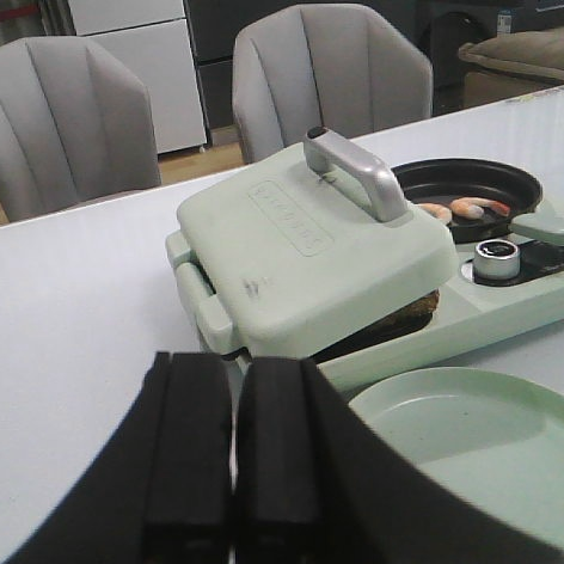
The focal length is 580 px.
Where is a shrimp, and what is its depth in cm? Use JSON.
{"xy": [469, 208], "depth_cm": 56.7}
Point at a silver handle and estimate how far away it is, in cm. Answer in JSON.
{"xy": [325, 148], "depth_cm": 48.3}
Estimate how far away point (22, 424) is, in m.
0.484
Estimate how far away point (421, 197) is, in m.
0.626
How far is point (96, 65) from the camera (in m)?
1.635
